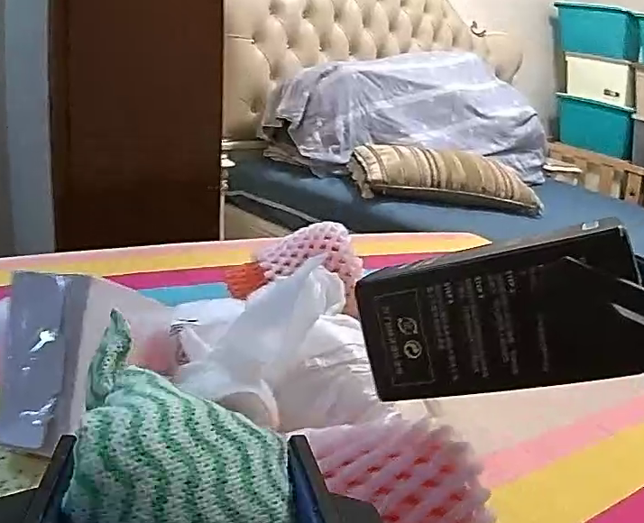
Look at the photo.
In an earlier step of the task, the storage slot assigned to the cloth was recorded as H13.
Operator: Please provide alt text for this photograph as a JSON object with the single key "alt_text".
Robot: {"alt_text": "A gripper holds a patterned cloth above a colourful table covered with packaging, with a bed in the background."}
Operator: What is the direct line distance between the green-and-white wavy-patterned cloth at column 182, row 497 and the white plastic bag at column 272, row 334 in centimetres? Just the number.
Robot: 13.5
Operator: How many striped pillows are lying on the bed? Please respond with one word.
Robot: One
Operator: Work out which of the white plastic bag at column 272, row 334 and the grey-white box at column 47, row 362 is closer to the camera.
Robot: grey-white box
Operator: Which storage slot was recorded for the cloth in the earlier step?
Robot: The storage slot recorded for the cloth was H13.
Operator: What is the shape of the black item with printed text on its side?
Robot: It is a rectangular box.
